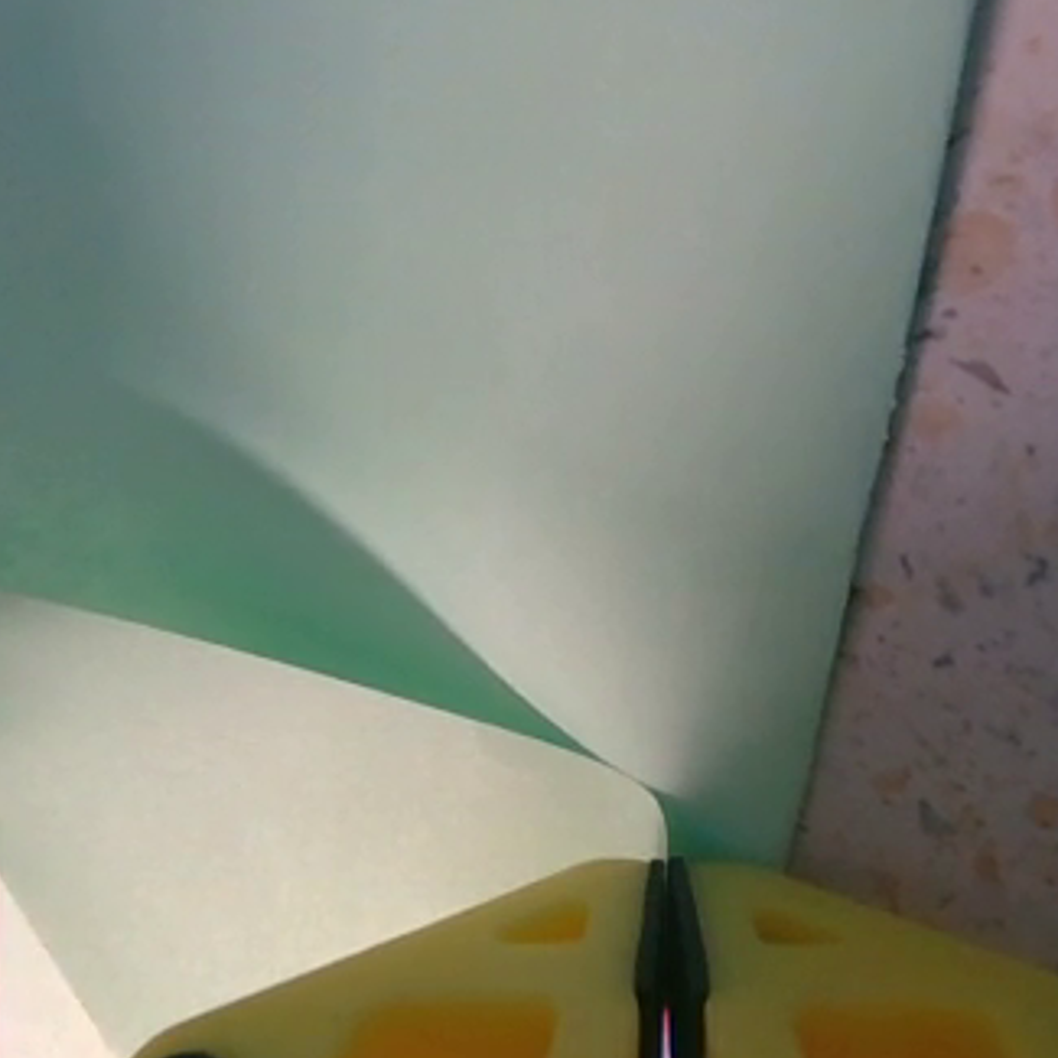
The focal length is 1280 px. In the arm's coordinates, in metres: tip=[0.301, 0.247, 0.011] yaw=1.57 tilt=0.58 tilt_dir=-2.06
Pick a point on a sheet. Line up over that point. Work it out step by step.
Sheet: pixel (255, 795)
Spot straight below the gripper: (695, 896)
Error right in the image ≈ -0.047 m
Error up in the image ≈ -0.004 m
Image right, in the arm's axes = (cos(yaw), sin(yaw)) = (cos(1.57), sin(1.57)) = (0.001, 1.000)
Image up, in the arm's axes = (-sin(yaw), cos(yaw)) = (-1.000, 0.001)
Move = error right × image right + error up × image up = -0.047 × (0.001, 1.000) + (-0.004) × (-1.000, 0.001) = (0.004, -0.047) m
Goal = tip + move = (0.301, 0.247) + (0.004, -0.047) = (0.305, 0.200) m
Length of the move = √(0.004² + (-0.047)²) = 0.047 m
Already lined up (within 0.02 m)? 0.047 ≥ 0.02, so no
